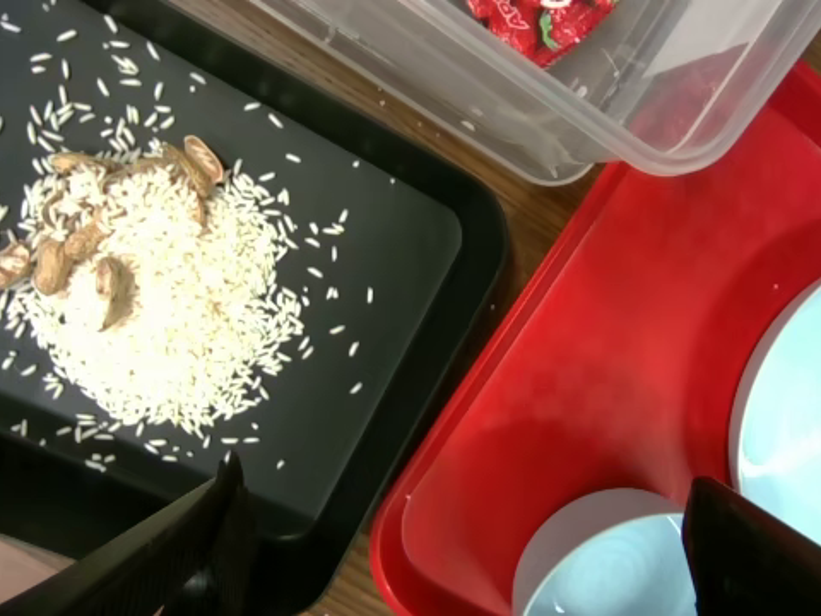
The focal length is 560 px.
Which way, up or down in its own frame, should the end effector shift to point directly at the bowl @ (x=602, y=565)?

In the gripper's own frame, pointing straight at the bowl @ (x=602, y=565) requires the gripper to move down.

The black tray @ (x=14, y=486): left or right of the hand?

left

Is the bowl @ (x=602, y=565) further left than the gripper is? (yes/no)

No.

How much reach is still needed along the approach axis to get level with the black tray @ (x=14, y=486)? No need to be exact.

Roughly 0.08 meters.

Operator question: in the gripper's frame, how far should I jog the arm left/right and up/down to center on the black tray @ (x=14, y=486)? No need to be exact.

You'd move 0.17 meters to the left and 0.08 meters down.

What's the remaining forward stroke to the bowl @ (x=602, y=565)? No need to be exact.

The bowl @ (x=602, y=565) is 0.12 meters ahead.

